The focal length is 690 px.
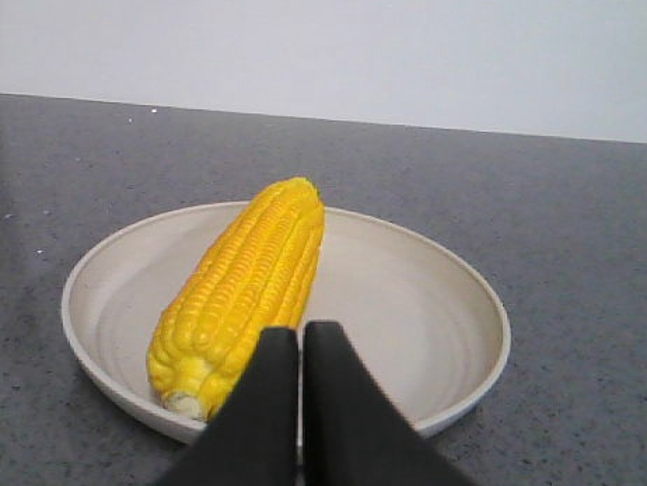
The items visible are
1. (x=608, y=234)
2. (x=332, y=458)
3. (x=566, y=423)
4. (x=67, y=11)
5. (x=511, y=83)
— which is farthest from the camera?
(x=511, y=83)

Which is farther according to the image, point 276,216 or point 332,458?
point 276,216

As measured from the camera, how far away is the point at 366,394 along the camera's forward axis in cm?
9.3

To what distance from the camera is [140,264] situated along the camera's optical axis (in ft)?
1.100

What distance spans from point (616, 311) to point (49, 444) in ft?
0.937

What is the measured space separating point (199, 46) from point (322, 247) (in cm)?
33.2

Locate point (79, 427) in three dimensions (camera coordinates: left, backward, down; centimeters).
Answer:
(8.9, -25.6, 6.7)

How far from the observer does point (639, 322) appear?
0.372 meters

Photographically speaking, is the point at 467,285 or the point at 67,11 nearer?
the point at 467,285

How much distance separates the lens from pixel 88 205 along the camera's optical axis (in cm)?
41.9

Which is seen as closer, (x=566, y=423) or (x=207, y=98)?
(x=566, y=423)

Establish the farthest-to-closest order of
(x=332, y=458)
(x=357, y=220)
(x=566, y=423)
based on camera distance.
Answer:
(x=357, y=220)
(x=566, y=423)
(x=332, y=458)

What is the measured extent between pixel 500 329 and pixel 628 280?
147mm

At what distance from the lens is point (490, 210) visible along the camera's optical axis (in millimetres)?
482

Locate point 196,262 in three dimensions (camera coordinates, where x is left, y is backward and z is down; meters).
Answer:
(0.065, -0.355, 0.010)

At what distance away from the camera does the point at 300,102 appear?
66.1 cm

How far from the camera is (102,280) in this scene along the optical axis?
312mm

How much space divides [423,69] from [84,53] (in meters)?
0.320

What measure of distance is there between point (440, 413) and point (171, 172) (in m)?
0.297

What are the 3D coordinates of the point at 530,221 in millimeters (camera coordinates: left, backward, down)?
(-139, -471, -15)

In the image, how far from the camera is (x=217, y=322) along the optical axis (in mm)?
249

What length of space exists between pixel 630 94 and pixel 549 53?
0.092m

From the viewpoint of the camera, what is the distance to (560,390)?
312 millimetres
